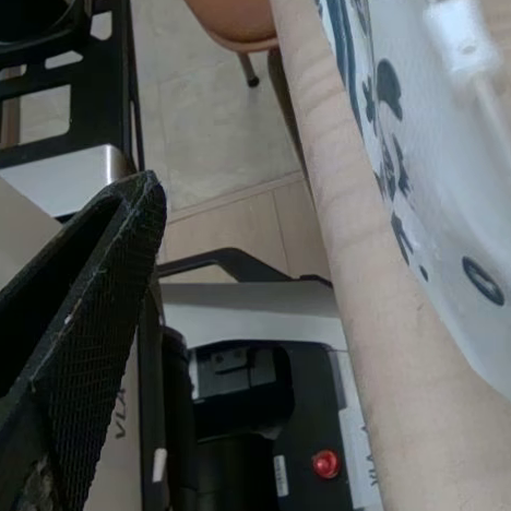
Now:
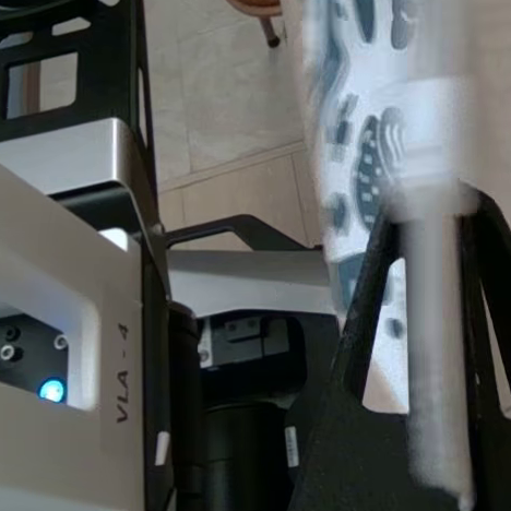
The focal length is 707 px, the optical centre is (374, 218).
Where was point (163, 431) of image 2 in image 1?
[160, 448]
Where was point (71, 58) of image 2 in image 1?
[64, 90]
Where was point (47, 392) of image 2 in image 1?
hidden
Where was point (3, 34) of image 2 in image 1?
out of view
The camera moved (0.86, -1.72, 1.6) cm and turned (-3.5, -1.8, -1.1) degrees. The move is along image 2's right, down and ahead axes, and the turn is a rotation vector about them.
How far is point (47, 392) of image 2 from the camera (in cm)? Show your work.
Match in image 1: hidden, so can't triangulate
Estimated depth ≈ 45.7 cm
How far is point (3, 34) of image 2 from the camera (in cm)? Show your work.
Match in image 1: out of view, so can't triangulate
Estimated depth ≈ 57.8 cm
